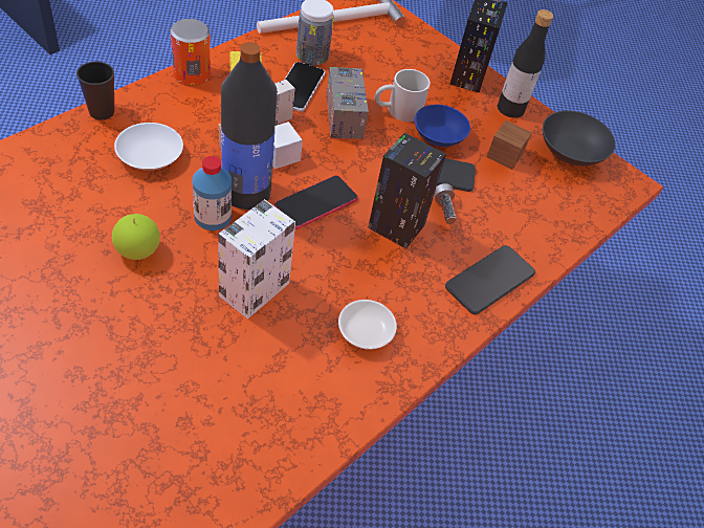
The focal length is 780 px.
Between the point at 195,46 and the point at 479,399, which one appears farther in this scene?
the point at 479,399

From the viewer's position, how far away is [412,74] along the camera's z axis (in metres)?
1.572

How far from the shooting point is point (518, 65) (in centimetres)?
154.0

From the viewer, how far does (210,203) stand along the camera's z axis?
128.8cm

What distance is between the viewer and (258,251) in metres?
1.127

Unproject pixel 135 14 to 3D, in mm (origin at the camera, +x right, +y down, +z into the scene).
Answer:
(-760, -878, 2745)

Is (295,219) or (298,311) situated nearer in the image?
(298,311)

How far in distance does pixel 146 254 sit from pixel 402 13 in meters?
0.917

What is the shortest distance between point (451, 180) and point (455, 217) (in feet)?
0.357

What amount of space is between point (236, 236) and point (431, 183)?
1.129ft

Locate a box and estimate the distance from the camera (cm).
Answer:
(478, 44), 158.1 cm

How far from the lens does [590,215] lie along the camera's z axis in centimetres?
148.1

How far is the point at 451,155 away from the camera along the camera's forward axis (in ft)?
5.036

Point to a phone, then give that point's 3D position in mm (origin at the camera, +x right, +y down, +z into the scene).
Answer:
(489,279), at (238, 26, 1341)

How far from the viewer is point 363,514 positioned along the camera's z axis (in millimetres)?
1735

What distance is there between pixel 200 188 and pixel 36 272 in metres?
0.292

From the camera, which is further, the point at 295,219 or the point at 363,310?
the point at 295,219

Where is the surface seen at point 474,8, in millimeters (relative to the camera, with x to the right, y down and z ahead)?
(246, -515, 1570)

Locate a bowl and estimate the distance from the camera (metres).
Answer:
[442,125], 1.582 metres

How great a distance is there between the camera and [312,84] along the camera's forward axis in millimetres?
1603
